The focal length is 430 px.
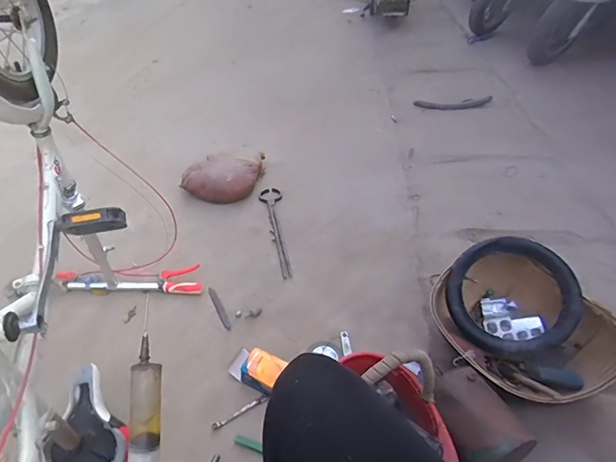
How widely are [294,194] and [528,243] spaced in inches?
34.82

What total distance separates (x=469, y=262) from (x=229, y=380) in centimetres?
63.4

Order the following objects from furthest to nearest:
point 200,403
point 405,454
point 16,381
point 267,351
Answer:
point 267,351
point 200,403
point 16,381
point 405,454

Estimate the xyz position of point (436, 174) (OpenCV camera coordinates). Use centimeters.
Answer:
(44.8, -19.7, 152.9)

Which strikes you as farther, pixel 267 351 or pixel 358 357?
pixel 267 351

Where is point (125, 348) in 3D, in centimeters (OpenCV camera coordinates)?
(-47.8, 30.8, 108.3)

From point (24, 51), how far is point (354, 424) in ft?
3.007

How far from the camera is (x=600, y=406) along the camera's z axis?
0.969 metres

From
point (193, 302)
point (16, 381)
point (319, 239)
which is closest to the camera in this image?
point (16, 381)

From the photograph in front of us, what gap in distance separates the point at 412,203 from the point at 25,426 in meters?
1.272

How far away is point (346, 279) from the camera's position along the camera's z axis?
4.029 ft

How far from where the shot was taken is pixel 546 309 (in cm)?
108.0

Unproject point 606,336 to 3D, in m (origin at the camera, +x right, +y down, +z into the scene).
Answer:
(0.629, 0.224, 0.951)

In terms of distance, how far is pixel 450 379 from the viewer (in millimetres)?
882

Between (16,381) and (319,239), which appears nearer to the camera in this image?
(16,381)

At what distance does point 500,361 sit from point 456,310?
0.147 m

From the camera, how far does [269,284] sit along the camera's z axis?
123.6 centimetres

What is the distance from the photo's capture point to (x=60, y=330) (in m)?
1.125

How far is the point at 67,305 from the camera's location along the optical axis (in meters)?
1.169

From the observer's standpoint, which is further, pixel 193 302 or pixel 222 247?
pixel 222 247

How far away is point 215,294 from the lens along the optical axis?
3.962 feet

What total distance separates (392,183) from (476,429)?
0.902m

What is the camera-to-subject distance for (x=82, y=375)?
0.895 metres
